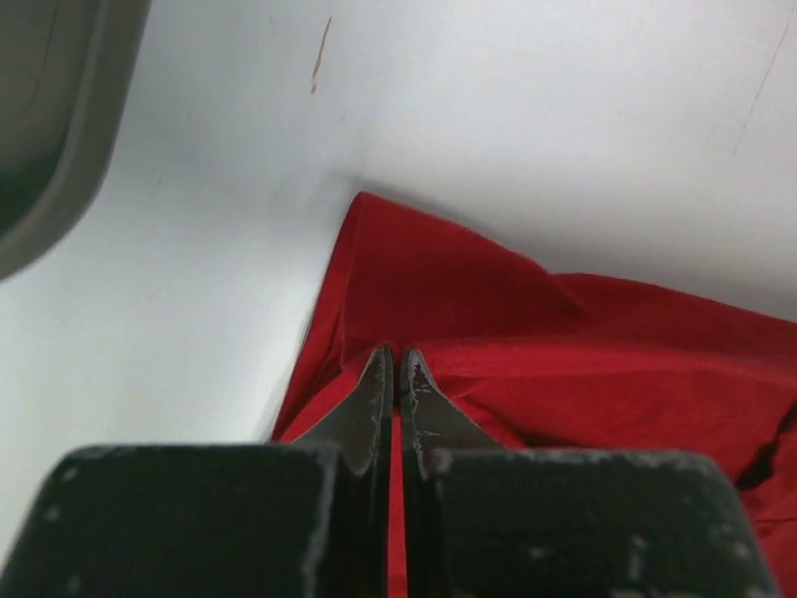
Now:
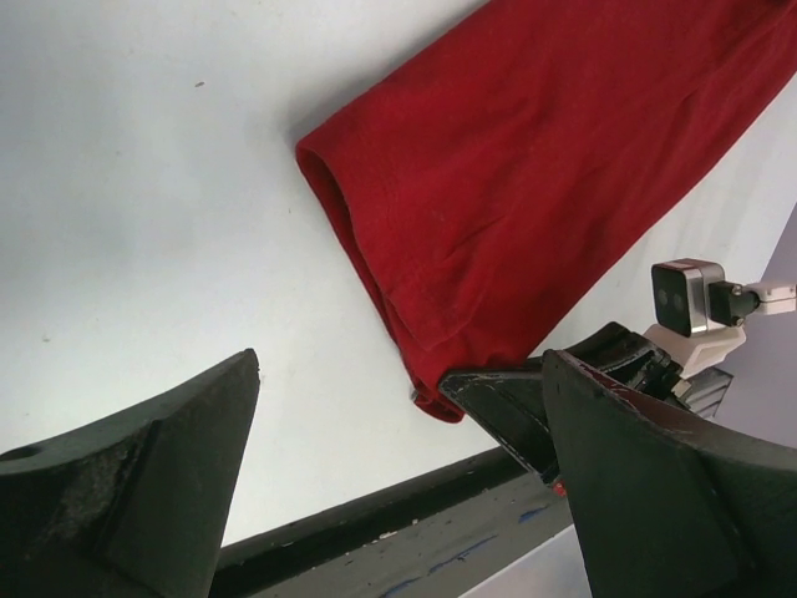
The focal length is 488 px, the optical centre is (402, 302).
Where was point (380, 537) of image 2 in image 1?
out of view
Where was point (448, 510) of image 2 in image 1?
out of view
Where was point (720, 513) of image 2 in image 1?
on the gripper
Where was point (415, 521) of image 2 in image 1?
out of view
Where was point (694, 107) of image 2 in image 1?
out of view
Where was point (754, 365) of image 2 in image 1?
out of view
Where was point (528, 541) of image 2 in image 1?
out of view
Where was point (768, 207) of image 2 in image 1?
out of view
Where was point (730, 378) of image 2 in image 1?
out of view
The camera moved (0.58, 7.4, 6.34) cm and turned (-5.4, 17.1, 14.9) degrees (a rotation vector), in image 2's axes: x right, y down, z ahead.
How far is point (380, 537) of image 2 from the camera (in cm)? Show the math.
Same point in image 1: out of view, so can't triangulate
Depth ≈ 32.9 cm
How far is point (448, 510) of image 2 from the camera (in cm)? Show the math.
Same point in image 1: out of view, so can't triangulate
Depth ≈ 37.2 cm
